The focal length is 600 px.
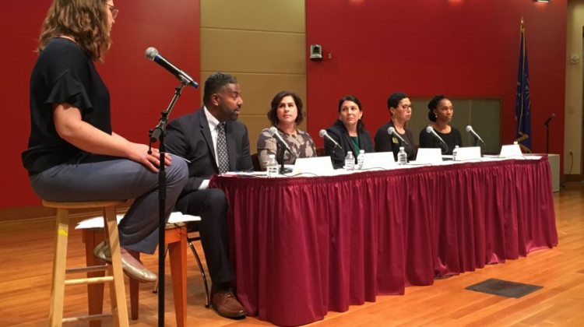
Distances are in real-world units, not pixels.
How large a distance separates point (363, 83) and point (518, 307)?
5.03m

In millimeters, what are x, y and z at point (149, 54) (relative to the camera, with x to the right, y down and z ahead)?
(-481, -370, 2016)

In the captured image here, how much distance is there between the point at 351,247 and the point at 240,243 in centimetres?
58

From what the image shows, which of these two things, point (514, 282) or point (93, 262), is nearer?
point (93, 262)

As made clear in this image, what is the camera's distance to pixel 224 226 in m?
2.96

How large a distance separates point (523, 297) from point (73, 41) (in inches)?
102

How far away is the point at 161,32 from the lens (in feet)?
21.3

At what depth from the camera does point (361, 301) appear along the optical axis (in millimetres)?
3092

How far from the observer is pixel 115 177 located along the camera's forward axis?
1.89 meters

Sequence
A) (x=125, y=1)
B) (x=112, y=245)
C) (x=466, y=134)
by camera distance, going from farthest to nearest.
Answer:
(x=466, y=134)
(x=125, y=1)
(x=112, y=245)

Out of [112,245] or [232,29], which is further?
[232,29]

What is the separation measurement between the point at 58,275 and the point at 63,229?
0.15 meters

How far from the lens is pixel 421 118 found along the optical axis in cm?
806

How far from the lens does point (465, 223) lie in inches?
148

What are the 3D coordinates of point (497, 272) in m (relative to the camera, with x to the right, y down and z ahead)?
(1.30, 0.69, 3.77)

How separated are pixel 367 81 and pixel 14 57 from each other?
13.7ft

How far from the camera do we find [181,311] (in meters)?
2.54

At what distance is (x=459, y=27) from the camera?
8414 millimetres

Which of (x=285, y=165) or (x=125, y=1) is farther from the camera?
(x=125, y=1)

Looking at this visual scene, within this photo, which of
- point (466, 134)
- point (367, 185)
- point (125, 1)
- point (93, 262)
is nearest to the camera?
point (93, 262)

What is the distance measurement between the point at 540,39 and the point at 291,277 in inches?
307

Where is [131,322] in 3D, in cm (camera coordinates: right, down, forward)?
(-77, 77, 288)

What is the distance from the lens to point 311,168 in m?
2.92
